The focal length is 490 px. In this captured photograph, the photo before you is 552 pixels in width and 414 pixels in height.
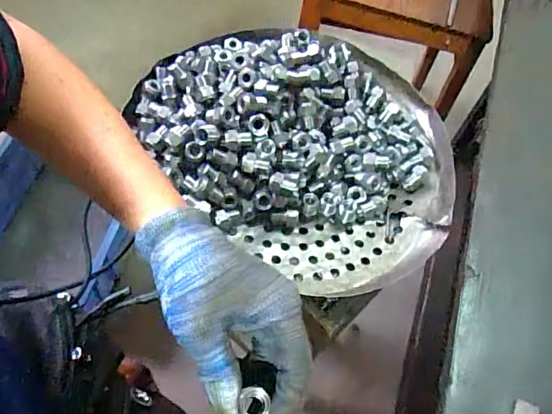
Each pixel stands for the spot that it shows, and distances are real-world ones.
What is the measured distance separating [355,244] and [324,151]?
109 millimetres

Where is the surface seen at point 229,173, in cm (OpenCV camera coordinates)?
(-5.0, -3.6, 52.3)

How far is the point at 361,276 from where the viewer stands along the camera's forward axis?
20.40 inches

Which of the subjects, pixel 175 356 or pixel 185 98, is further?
pixel 175 356

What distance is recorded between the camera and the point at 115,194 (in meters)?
0.297

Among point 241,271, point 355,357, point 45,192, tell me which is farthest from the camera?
point 45,192

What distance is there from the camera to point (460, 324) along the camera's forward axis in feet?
1.490

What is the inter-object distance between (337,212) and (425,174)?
0.384 ft

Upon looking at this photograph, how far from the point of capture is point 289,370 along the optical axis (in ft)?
0.861

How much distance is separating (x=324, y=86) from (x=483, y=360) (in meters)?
0.349

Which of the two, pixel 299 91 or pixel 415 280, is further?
pixel 415 280

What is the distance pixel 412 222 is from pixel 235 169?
20.9 cm

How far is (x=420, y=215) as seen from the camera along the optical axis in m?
0.559

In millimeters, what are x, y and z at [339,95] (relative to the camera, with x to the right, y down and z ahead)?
(77, -134, 594)

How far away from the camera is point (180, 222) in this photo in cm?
28.2

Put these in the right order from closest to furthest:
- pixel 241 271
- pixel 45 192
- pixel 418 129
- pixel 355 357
pixel 241 271 → pixel 418 129 → pixel 355 357 → pixel 45 192

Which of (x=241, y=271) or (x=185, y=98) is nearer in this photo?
(x=241, y=271)

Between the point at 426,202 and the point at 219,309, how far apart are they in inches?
14.51

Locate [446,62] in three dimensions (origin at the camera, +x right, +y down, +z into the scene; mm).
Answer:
(474, -403, 1380)

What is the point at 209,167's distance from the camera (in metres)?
0.516

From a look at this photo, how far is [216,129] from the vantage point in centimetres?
52.0

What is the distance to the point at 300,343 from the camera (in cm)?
26.8

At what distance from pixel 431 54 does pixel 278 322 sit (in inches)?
50.33
